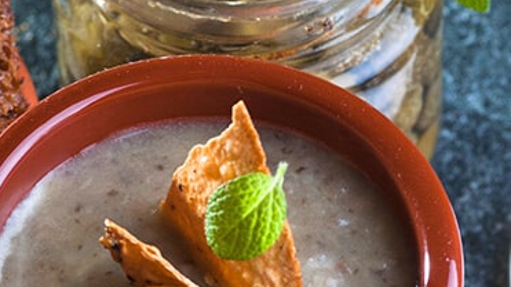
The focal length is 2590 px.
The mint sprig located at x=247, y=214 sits 43.7 cm from the camera.
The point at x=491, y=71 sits 60.3 cm from the camera.
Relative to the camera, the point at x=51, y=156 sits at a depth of 47.4 cm.
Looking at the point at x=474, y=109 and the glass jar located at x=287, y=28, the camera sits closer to the glass jar located at x=287, y=28.
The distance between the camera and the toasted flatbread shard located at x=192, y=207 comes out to 45.8 cm.
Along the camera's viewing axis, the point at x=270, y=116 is 47.8 cm out.
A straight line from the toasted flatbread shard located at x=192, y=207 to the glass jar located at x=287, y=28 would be 6.0 cm long.
